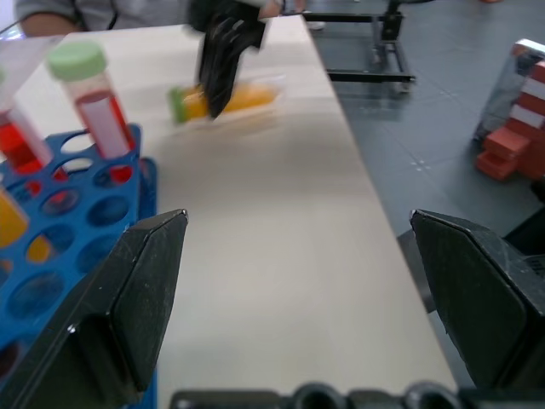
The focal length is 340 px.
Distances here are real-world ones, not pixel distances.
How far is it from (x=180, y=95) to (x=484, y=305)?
0.300 metres

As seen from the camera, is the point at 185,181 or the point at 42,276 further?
the point at 185,181

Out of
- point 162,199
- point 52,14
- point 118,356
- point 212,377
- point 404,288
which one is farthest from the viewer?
point 52,14

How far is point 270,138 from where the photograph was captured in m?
0.330

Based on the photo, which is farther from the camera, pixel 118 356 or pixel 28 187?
pixel 28 187

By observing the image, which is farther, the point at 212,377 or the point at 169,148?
the point at 169,148

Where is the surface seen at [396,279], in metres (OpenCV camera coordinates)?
(0.081, 0.048, 0.217)

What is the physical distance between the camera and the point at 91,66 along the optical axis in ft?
0.672

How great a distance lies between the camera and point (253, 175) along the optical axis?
295mm

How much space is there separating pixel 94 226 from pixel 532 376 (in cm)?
21.6

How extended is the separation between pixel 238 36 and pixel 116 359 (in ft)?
0.839

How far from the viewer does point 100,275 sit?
0.064 meters

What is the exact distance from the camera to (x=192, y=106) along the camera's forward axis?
310 mm

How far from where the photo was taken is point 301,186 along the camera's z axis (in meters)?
0.282

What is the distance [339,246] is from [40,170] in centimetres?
22.4

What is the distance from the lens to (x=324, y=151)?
31.4 centimetres

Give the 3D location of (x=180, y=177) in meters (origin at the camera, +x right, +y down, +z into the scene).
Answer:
(-0.081, -0.025, 0.296)

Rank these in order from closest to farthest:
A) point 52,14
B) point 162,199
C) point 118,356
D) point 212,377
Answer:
1. point 118,356
2. point 212,377
3. point 162,199
4. point 52,14

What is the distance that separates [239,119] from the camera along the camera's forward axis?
1.162ft

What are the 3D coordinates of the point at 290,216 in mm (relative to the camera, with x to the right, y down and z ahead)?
(14, 8, 259)

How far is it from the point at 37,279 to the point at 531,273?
0.714ft

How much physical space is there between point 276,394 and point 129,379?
3.3 centimetres

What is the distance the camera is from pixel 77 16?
793mm
